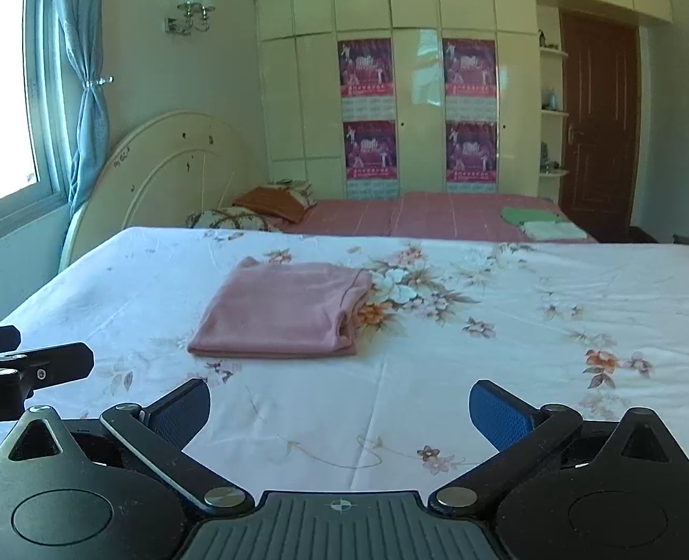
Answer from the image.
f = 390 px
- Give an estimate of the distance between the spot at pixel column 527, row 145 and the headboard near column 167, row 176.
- 2.38 m.
